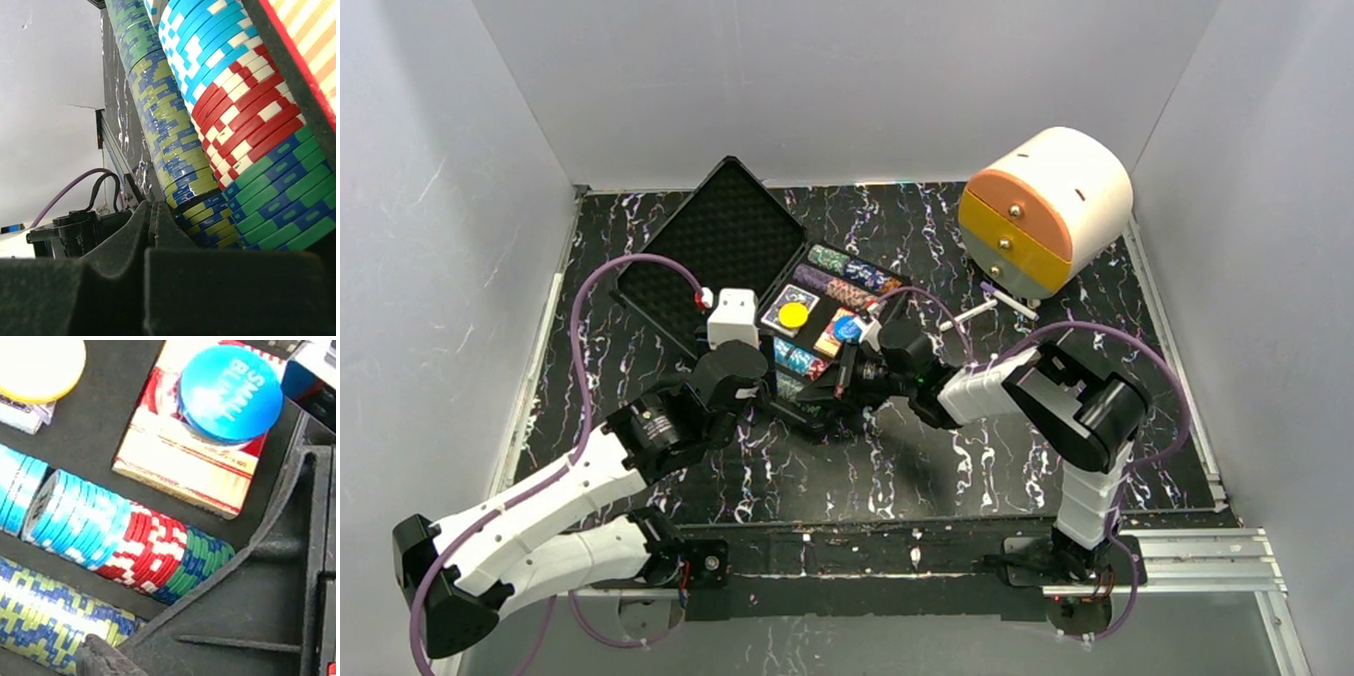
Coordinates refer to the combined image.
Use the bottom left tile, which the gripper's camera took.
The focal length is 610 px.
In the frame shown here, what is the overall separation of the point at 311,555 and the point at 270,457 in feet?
0.352

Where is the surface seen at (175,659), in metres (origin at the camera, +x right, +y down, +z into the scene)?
(0.003, 0.061, 0.249)

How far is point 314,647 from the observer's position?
23.5cm

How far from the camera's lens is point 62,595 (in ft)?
0.889

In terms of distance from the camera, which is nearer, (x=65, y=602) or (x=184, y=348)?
(x=65, y=602)

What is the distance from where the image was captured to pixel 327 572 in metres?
0.237

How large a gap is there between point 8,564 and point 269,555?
0.111 metres

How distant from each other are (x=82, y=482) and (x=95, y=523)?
2.3 cm

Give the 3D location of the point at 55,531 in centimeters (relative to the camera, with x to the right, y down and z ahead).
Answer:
(-5.1, 1.1, 28.1)

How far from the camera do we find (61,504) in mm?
281

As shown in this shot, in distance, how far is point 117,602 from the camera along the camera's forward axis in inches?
11.43

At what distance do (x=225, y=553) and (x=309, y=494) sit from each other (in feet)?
0.210

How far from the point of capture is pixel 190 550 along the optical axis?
29.4 centimetres

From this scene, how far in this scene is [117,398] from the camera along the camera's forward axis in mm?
324

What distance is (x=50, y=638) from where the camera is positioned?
26.2 centimetres

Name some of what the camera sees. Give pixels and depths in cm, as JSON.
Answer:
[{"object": "blue button", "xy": [231, 392], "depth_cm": 31.5}, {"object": "yellow button", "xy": [34, 354], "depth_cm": 29.4}]
